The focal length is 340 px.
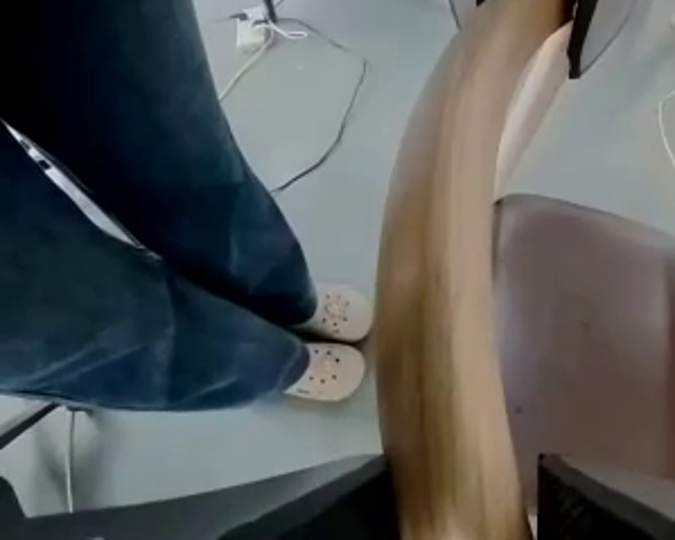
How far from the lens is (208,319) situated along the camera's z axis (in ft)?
1.443

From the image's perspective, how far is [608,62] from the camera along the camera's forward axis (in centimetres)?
95.9

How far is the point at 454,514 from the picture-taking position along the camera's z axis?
0.059m

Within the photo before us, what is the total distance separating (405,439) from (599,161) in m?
1.142

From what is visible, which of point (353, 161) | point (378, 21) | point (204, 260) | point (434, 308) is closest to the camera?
point (434, 308)

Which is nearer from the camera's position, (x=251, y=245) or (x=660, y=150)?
(x=251, y=245)

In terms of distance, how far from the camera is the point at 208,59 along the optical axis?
1.128 meters

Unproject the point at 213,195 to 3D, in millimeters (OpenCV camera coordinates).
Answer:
(-137, -80, 388)

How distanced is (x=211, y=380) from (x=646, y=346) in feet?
1.812

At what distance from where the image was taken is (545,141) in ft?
2.838

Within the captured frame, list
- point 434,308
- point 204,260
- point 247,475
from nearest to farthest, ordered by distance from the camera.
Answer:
point 434,308
point 204,260
point 247,475

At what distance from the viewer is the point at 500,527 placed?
0.187ft

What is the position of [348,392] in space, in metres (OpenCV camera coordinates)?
(0.015, 0.259, 0.723)

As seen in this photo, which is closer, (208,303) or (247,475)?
(208,303)

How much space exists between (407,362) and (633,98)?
1.501 metres

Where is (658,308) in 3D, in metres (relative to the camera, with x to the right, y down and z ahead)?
(0.375, 0.044, 0.283)

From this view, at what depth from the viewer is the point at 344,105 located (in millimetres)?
972

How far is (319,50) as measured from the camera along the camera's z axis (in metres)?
1.062

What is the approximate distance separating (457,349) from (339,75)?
3.701 ft

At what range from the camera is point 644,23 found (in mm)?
1048

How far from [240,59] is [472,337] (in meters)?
1.301

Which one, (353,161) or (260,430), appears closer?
(260,430)

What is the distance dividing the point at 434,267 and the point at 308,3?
1486mm
